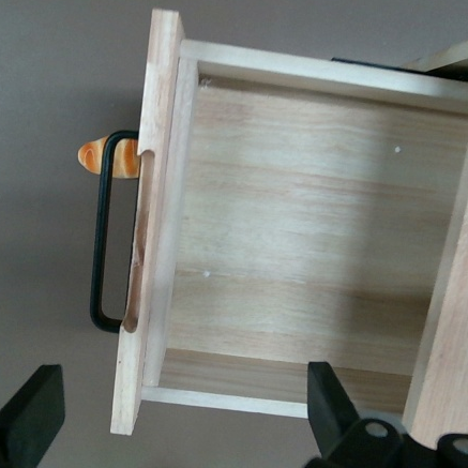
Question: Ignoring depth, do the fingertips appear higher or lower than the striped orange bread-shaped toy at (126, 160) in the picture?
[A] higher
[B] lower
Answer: [B]

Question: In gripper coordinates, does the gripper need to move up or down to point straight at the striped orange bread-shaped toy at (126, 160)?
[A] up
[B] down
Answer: [A]

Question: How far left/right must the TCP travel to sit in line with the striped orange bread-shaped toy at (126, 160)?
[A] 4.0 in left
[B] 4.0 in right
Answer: [A]

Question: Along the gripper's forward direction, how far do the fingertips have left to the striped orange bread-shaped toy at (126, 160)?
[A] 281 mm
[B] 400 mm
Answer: [B]

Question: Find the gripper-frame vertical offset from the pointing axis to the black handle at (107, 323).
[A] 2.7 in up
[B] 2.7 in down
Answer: [B]

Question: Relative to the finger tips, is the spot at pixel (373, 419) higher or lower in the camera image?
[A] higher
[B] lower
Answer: [B]

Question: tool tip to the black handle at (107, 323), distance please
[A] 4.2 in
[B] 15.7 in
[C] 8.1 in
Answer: [C]

